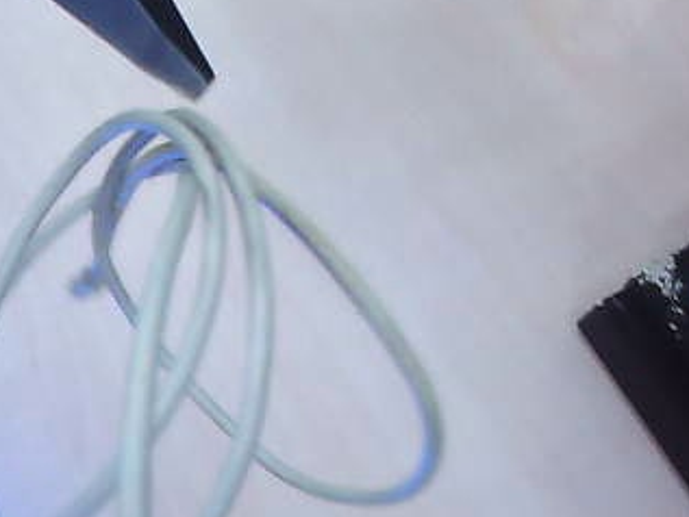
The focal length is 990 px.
Judging from the image, how far is pixel 331,246 from pixel 233,272, in inches? Digits only. 2
Could you estimate how far pixel 331,246 is from the camera, in inches? Digits only. 18
From the camera, how far is pixel 296,418, in inches? Digits only. 17
Can you see whether pixel 627,44 or pixel 290,346 is farther from the camera? pixel 627,44
